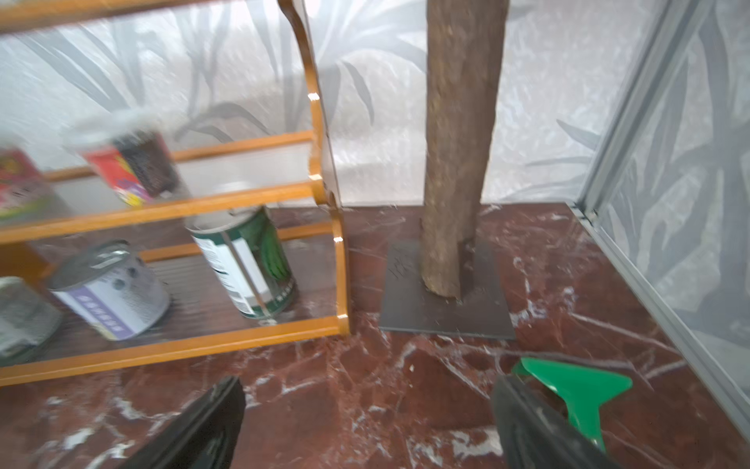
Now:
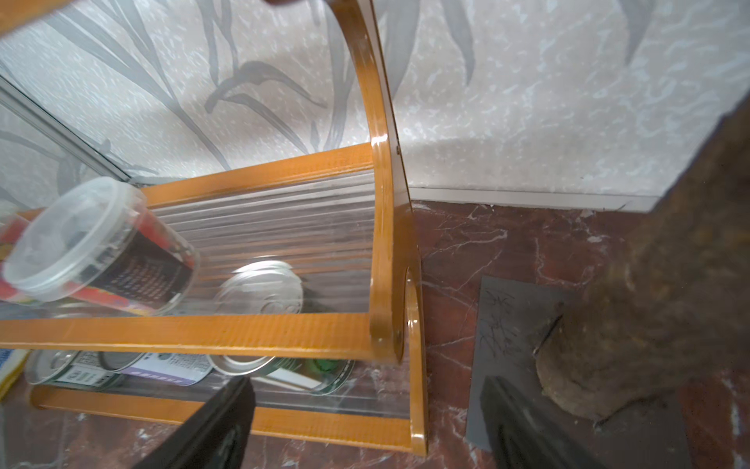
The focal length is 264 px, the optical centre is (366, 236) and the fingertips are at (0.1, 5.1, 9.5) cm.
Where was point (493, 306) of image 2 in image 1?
[396, 254]
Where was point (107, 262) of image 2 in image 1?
[128, 144]
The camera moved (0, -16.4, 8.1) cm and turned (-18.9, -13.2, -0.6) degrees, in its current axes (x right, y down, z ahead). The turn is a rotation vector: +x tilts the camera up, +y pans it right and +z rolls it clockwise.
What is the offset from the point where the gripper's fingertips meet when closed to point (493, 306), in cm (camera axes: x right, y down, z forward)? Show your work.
In image 1: (396, 254)
Lens distortion: small
With the camera's turn undone = (396, 254) rotated by (18.9, 13.2, 0.6) degrees = (463, 164)
Disparity in y = 164 − 306 = -142 px
Pixels from centre = 164 − 236 = -72 px
Depth = (focal length × move down − pixels from centre × move ahead) / disparity = (264 × (-16.4) − (-72) × 8.1) / (-142) = (-4329.6 − (-583.2)) / (-142) = -3746.4 / (-142) = 26.4 cm
Right of the camera ≈ 12.7 cm
Down from the camera ≈ 6.5 cm
From the fingertips = (right, down, depth) − fingertips = (12.7, 6.5, 26.4) − (0.1, 5.1, 9.5) = (12.6, 1.4, 16.9) cm
Would the fingertips close on that exact spot? no
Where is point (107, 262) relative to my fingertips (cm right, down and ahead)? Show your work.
In image 1: (128, 144)
Lens distortion: small
With the camera's turn undone = (128, 144) rotated by (18.9, 13.2, 0.6) degrees = (193, 55)
Disparity in y = 55 − 262 = -207 px
Pixels from centre = 55 − 236 = -181 px
Depth = (focal length × move down − pixels from centre × move ahead) / disparity = (264 × (-16.4) − (-181) × 8.1) / (-207) = (-4329.6 − (-1466.1)) / (-207) = -2863.5 / (-207) = 13.8 cm
Right of the camera = (x − centre x) × depth / focal length = (107 − 366) × 13.8 / 264 = -13.5 cm
Down from the camera = (y − centre y) × depth / focal length = (262 − 236) × 13.8 / 264 = 1.4 cm
From the fingertips = (right, down, depth) − fingertips = (-13.5, 1.4, 13.8) − (0.1, 5.1, 9.5) = (-13.6, -3.7, 4.3) cm
Would the fingertips close on that exact spot? no
